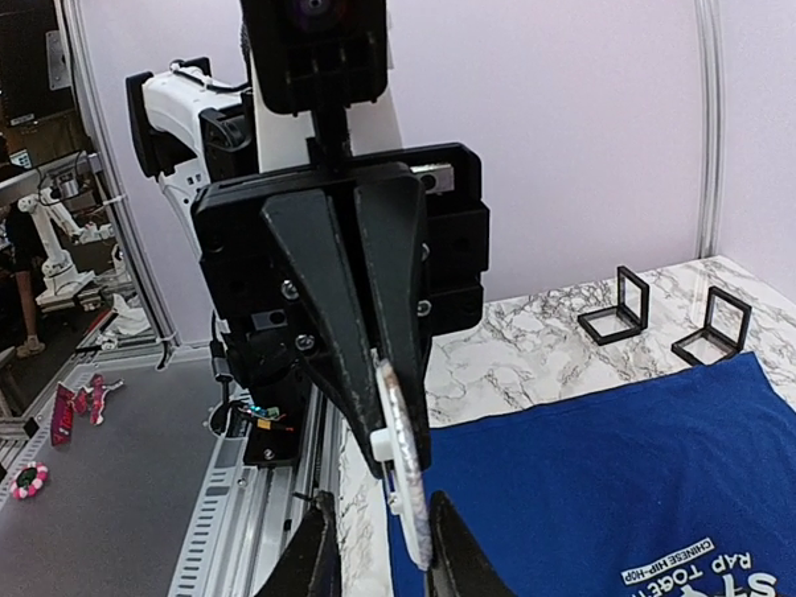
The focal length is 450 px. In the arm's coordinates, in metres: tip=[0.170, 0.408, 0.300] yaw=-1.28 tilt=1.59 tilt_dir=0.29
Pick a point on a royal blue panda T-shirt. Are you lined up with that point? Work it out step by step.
Royal blue panda T-shirt: at (651, 488)
Where the gripper would land if it went straight down: (380, 510)
Gap right in the picture: about 0.207 m
Gap up in the picture: about 0.161 m
Picture right, in the arm's axes = (cos(yaw), sin(yaw)) = (cos(-1.28), sin(-1.28)) = (0.287, -0.958)
Picture up, in the arm's axes = (-sin(yaw), cos(yaw)) = (0.958, 0.287)
Move = gap right * picture right + gap up * picture up = 0.207 * (0.287, -0.958) + 0.161 * (0.958, 0.287) = (0.214, -0.152) m
New position = tip + move = (0.170, 0.408) + (0.214, -0.152) = (0.384, 0.256) m
Distance to move = sqrt(0.214^2 + (-0.152)^2) = 0.262 m
Lined up (within 0.02 m)? 0.262 >= 0.02, so no
